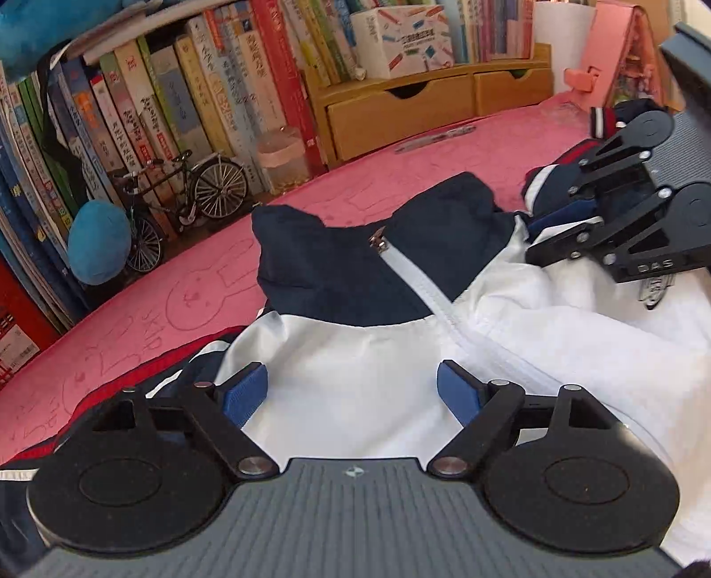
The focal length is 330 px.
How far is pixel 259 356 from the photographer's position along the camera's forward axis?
15.1 centimetres

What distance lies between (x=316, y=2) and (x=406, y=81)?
15.8 cm

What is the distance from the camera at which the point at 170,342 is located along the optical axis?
0.220 m

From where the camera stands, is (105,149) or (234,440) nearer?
(234,440)

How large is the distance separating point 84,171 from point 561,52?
2.448 feet

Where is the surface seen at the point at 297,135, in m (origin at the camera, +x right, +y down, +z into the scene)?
(-0.061, -0.162, 0.325)

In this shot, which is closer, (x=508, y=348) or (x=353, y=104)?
(x=508, y=348)

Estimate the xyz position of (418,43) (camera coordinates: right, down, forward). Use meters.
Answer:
(0.079, -0.303, 0.325)

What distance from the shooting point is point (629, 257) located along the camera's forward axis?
0.129m

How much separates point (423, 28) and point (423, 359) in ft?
1.298

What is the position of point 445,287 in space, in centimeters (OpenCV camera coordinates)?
(5.3, 0.0, 18.8)

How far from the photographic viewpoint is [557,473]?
0.049 meters

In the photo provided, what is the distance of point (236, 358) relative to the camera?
0.486 ft

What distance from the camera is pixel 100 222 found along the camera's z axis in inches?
8.92

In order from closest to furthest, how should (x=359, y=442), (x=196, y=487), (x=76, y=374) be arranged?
(x=196, y=487), (x=359, y=442), (x=76, y=374)

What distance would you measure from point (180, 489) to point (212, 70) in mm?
362

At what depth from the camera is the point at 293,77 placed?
0.941 feet

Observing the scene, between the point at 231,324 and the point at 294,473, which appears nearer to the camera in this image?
the point at 294,473

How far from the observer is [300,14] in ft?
0.976

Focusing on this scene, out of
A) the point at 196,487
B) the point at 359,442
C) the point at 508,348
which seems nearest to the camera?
the point at 196,487

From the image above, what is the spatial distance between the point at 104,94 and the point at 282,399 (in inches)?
12.64

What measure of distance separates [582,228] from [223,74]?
350mm

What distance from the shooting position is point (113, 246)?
0.242 m
